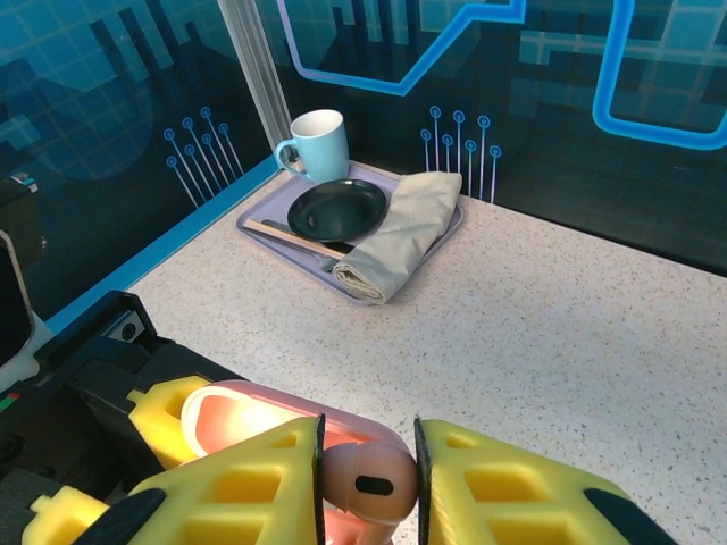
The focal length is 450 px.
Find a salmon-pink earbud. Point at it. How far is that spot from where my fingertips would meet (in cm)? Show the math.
Where the fingertips would meet: pixel (371, 442), depth ≈ 9.3 cm
Salmon-pink earbud: pixel (369, 477), depth ≈ 8.4 cm
Ahead = object depth - fingertip depth = 8.4 - 9.3 = -0.9 cm
Right of the fingertips ≈ -0.1 cm
Down from the fingertips ≈ 0.3 cm
Straight-line distance = sqrt(ahead^2 + right^2 + down^2) = sqrt((-0.9)^2 + (-0.1)^2 + 0.3^2) = 1.0 cm
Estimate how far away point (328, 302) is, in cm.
57.4
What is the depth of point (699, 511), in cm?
35.5
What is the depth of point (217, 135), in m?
0.77
